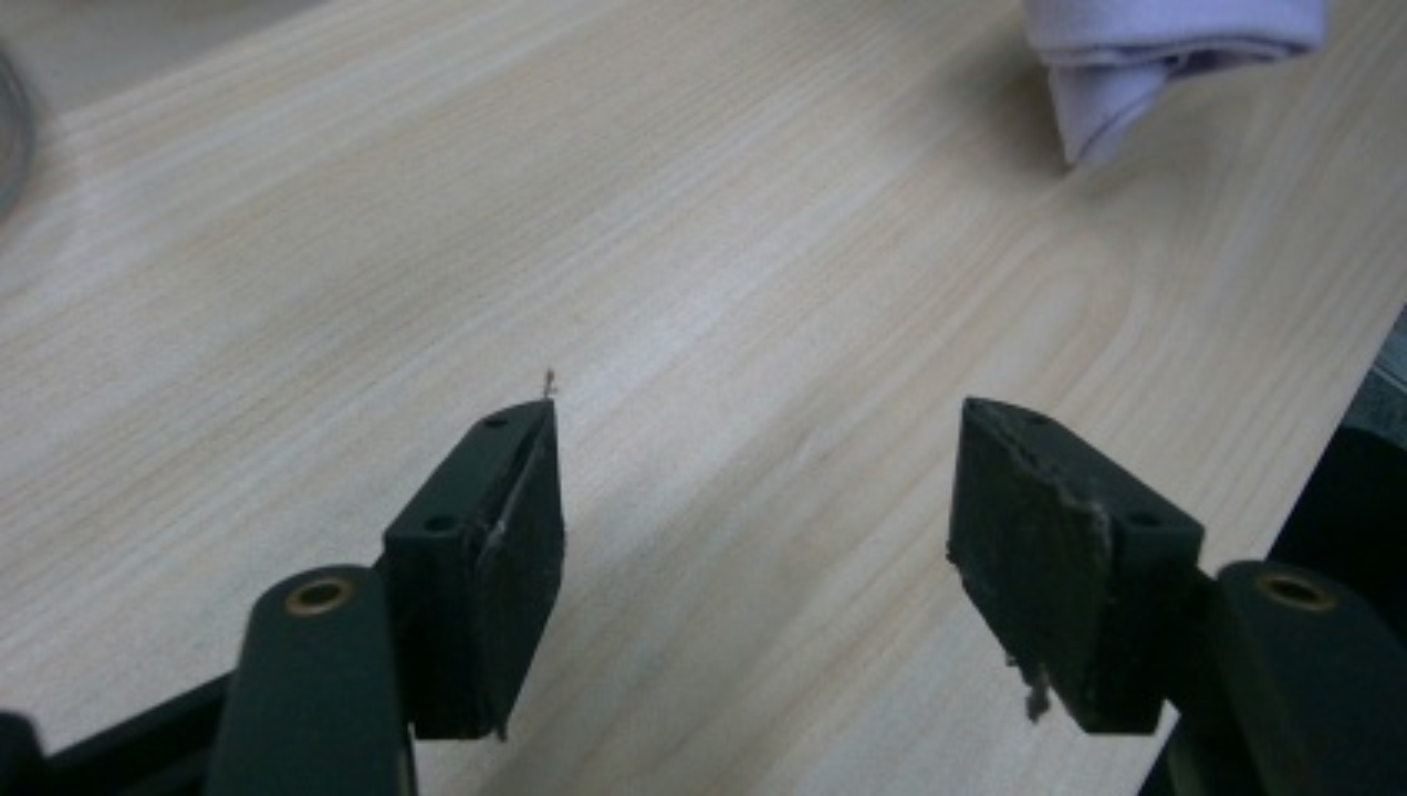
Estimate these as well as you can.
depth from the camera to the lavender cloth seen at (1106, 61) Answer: About 15.2 cm from the camera.
